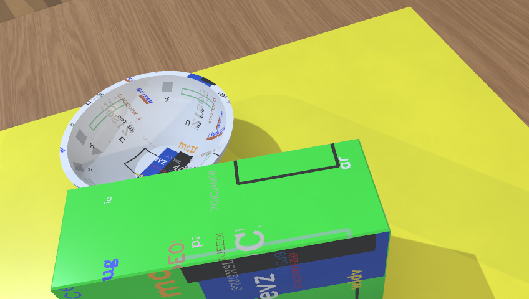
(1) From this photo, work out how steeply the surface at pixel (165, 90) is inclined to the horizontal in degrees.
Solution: 60
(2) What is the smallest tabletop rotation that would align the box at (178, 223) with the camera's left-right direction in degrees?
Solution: 7
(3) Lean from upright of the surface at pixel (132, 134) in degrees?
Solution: 46
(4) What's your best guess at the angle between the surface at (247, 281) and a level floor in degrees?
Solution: 90
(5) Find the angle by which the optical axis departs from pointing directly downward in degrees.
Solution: 42
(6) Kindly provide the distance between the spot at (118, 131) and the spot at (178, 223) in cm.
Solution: 15
